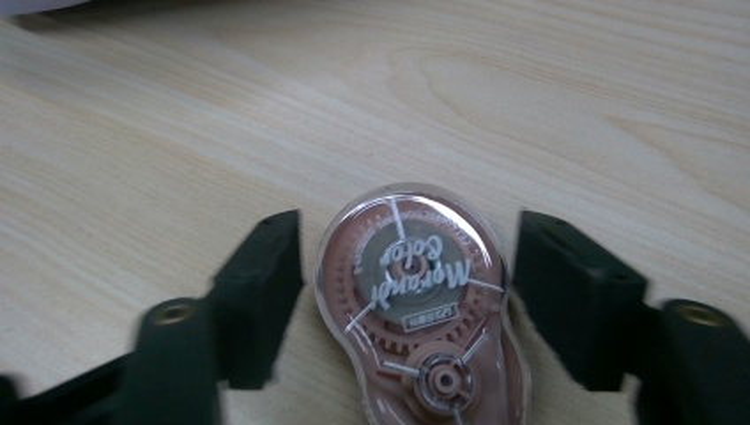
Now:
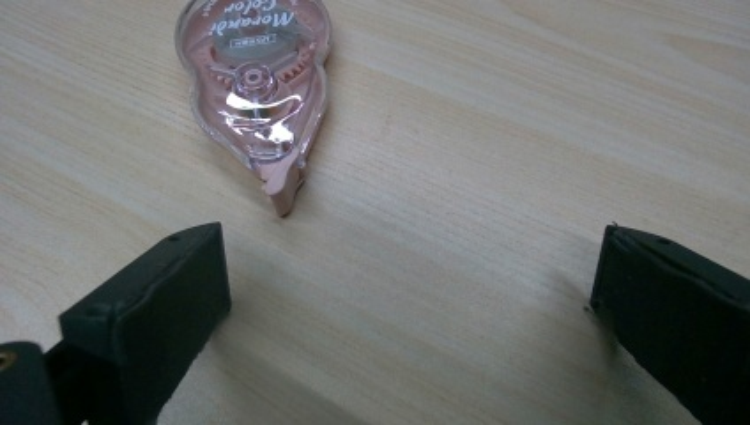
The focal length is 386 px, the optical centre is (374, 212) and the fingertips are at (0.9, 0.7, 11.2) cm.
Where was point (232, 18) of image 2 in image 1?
[394, 276]
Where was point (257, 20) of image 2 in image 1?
[426, 278]
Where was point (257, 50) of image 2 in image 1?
[433, 325]
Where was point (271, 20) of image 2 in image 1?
[444, 276]
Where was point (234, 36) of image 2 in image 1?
[402, 308]
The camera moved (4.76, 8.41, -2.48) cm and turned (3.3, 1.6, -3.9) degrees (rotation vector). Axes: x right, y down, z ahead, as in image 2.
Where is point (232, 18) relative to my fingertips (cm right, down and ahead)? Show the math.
Same point in image 1: (394, 276)
Lens distortion: small
Without the rotation = (394, 276) rotated by (-3.3, -1.6, 3.9) degrees = (378, 300)
Parallax in y = 300 - 18 = 282 px
Pixels from centre = 300 - 212 = 88 px
Depth = (focal length * move down - pixels from centre * move ahead) / parallax = (386 * 8.41 - 88 * (-2.48)) / 282 = (3246.26 - (-218.24)) / 282 = 3464.5 / 282 = 12.3 cm
Right of the camera = (x - centre x) * depth / focal length = (232 - 374) * 12.3 / 386 = -4.5 cm
Down from the camera = (y - centre y) * depth / focal length = (18 - 212) * 12.3 / 386 = -6.2 cm
From the fingertips = (right, down, depth) - fingertips = (-4.5, -6.2, 12.3) - (0.9, 0.7, 11.2) = (-5.4, -6.9, 1.1) cm
If I closed now, would that point be between the fingertips? no
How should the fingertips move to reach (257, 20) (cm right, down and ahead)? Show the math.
Same point in image 1: (426, 278)
Lens distortion: small
Without the rotation = (426, 278) rotated by (-3.3, -1.6, 3.9) degrees = (410, 304)
Parallax in y = 304 - 20 = 284 px
Pixels from centre = 304 - 212 = 92 px
Depth = (focal length * move down - pixels from centre * move ahead) / parallax = (386 * 8.41 - 92 * (-2.48)) / 284 = (3246.26 - (-228.16)) / 284 = 3474.42 / 284 = 12.2 cm
Right of the camera = (x - centre x) * depth / focal length = (257 - 374) * 12.2 / 386 = -3.7 cm
Down from the camera = (y - centre y) * depth / focal length = (20 - 212) * 12.2 / 386 = -6.1 cm
From the fingertips = (right, down, depth) - fingertips = (-3.7, -6.1, 12.2) - (0.9, 0.7, 11.2) = (-4.6, -6.8, 1.0) cm
If I closed now, would that point be between the fingertips? no
